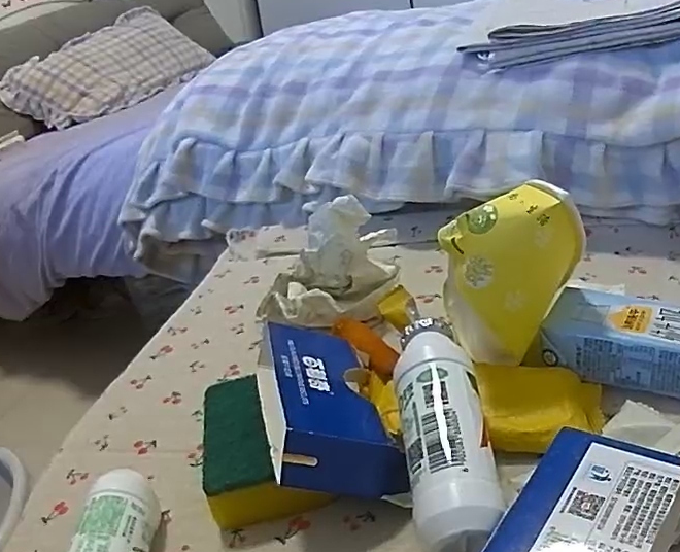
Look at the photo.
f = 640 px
How far from the camera would you say the point at (x=338, y=412) is? Use mm. No need to be exact. Just the number.
=> 269
Depth ordering question: the point at (x=618, y=263) in front of the point at (x=326, y=67) relative to the camera? (yes/no)
=> Yes
Is the point at (x=223, y=236) nearer the camera than the point at (x=634, y=508), or is it the reverse?
=> point at (x=634, y=508)
What's the z-distance of the point at (x=114, y=181) from the camera? Use mm. No need to be exact. Just the number.
=> 872
Quick one: depth of the point at (x=351, y=370)? Use mm. No need to be exact. Just the number.
=> 310
